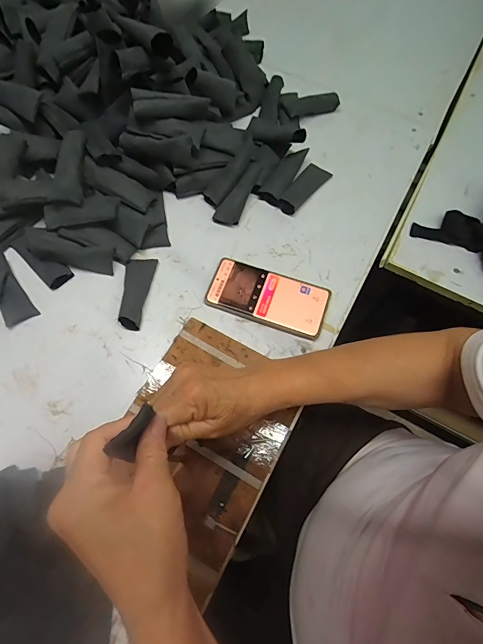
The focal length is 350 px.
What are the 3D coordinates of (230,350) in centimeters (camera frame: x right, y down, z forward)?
(-1.4, 3.7, 45.3)

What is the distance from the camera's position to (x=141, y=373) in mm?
451

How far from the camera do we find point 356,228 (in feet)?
1.746

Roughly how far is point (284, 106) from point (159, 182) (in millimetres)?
251

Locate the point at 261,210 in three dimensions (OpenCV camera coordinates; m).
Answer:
(0.031, -0.173, 0.546)

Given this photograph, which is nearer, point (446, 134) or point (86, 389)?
point (86, 389)

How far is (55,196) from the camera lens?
46.5 cm

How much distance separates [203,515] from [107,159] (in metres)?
0.463

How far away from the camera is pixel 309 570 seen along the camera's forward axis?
0.361 metres

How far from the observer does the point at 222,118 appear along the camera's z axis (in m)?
0.567

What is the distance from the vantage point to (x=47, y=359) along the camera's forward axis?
0.454 meters

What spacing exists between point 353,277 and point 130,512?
41.9 cm

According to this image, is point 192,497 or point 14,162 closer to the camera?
point 192,497

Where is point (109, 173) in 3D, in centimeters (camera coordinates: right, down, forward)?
(-18.5, -20.9, 49.8)

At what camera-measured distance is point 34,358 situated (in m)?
0.455

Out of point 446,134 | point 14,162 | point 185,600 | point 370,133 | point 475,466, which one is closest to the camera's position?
point 185,600

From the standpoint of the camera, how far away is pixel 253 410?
29.9cm

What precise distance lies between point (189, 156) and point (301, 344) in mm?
305

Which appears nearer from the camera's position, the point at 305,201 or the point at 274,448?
the point at 274,448

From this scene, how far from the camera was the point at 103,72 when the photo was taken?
0.474 meters

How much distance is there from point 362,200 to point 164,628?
0.547 metres

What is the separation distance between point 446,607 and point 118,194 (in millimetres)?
546

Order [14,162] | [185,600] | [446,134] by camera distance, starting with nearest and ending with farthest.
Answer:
[185,600]
[14,162]
[446,134]
